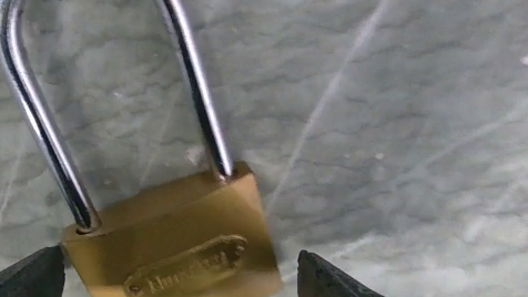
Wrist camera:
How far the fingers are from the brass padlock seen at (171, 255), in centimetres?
1.2 centimetres
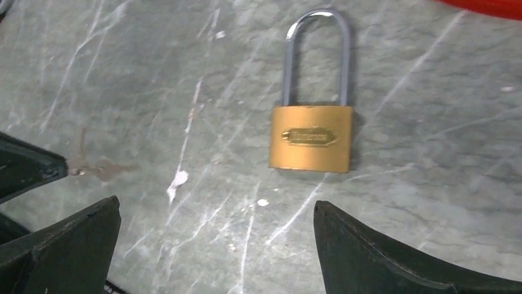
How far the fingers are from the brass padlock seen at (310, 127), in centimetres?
12.2 centimetres
